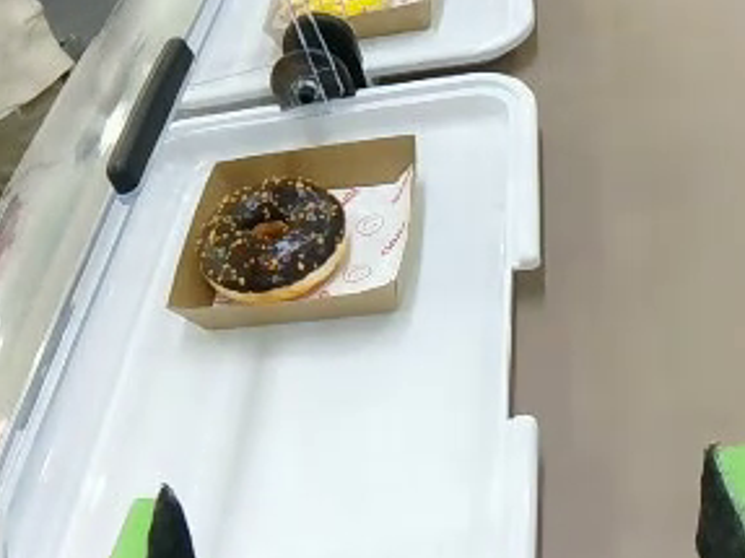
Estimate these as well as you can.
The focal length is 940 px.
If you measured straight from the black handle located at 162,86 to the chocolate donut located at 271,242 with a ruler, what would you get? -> Close to 0.180 m.
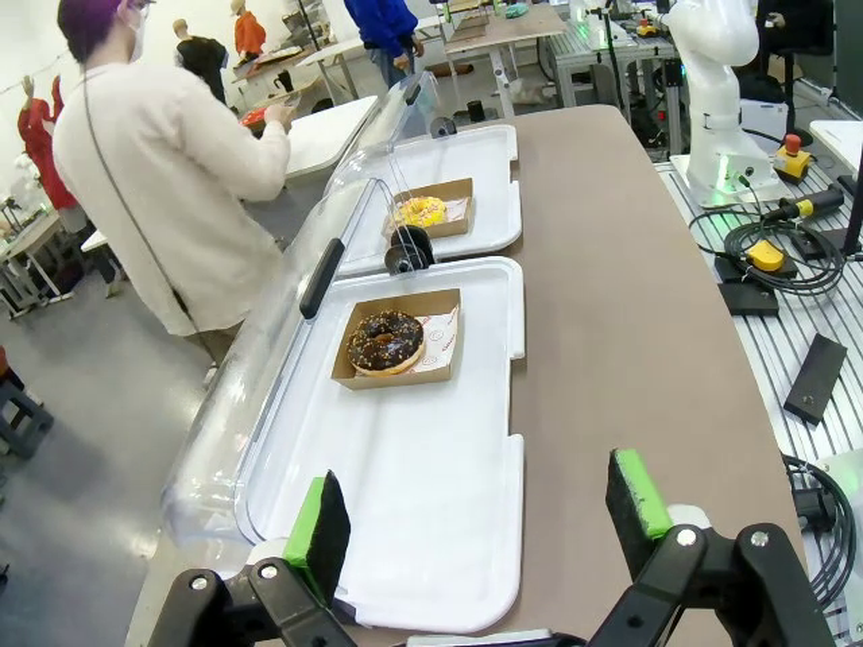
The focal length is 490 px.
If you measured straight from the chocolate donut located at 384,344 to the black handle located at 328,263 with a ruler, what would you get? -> Close to 0.181 m.
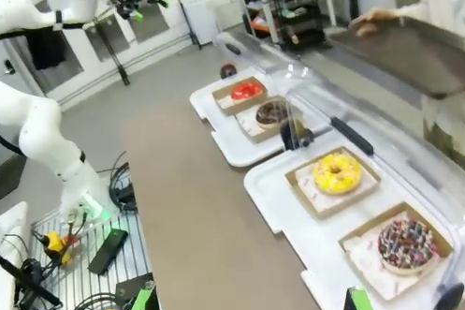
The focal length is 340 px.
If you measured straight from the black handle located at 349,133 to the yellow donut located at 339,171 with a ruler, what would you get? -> Close to 0.217 m.
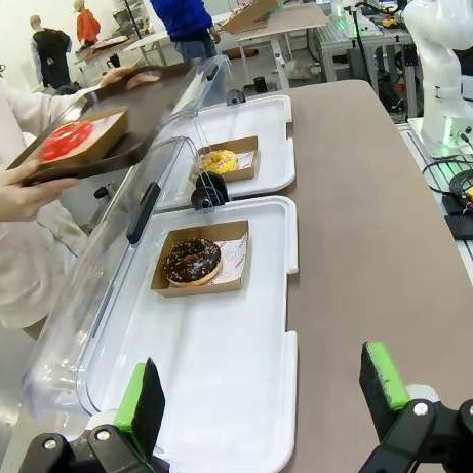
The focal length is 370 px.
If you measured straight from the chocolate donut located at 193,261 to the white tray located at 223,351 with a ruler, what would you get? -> Close to 0.157 m.
